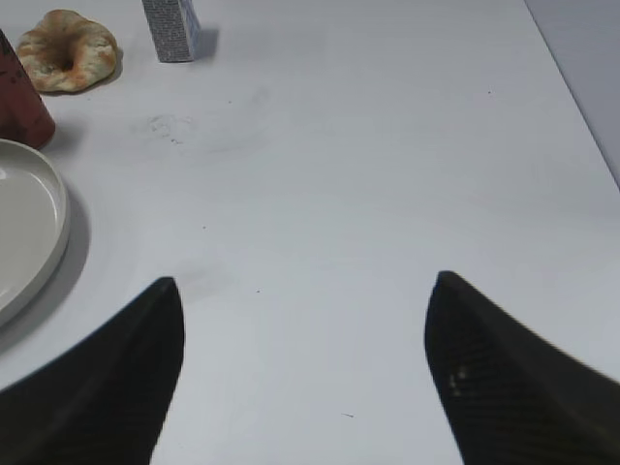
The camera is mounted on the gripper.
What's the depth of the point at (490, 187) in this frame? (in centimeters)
The depth is 42 centimeters.
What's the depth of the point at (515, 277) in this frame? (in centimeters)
The depth is 37 centimeters.
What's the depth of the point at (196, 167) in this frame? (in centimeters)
The depth is 44 centimeters.
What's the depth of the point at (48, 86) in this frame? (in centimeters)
The depth is 50 centimeters.
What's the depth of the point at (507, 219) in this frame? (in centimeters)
The depth is 40 centimeters.
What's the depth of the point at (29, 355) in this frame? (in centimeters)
The depth is 34 centimeters.
